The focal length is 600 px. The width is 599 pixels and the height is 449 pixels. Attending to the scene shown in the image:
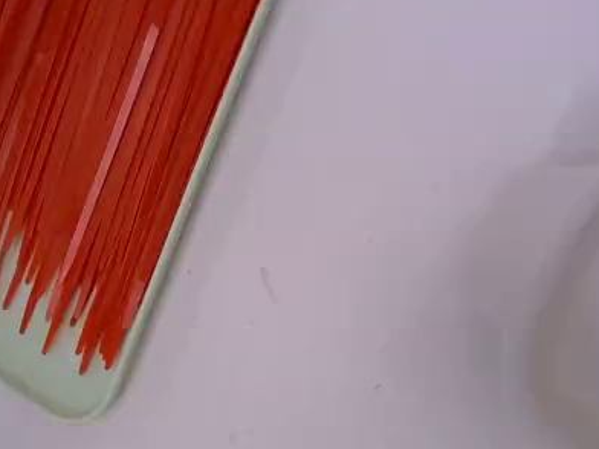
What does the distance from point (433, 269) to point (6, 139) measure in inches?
9.85

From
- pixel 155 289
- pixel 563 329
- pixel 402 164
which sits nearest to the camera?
pixel 563 329

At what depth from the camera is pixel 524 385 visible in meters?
0.261

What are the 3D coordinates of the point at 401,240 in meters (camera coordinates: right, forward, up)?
(0.045, 0.280, -0.008)

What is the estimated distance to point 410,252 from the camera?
0.278 metres

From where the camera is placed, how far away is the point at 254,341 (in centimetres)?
29.5

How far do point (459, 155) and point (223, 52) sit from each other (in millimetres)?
123

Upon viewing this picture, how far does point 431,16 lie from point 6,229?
10.07 inches

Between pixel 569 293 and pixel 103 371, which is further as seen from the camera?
pixel 103 371

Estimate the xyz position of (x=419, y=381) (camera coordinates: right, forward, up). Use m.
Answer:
(0.054, 0.273, -0.071)

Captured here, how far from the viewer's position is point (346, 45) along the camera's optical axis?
29.3cm

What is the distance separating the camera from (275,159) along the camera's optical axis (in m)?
0.299

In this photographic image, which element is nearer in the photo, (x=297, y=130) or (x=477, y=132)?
(x=477, y=132)

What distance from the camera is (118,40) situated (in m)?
0.321

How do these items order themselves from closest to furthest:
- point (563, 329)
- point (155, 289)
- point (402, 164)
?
point (563, 329), point (402, 164), point (155, 289)

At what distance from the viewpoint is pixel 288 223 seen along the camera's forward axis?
0.969 feet

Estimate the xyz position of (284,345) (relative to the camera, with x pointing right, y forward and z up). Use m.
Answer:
(-0.007, 0.291, -0.060)

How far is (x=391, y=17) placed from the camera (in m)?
0.288

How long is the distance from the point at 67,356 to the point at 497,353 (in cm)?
22.4

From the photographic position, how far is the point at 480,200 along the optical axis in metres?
0.272

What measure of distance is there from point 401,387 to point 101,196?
0.601 feet

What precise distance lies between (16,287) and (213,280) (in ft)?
0.414

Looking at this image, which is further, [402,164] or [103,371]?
[103,371]
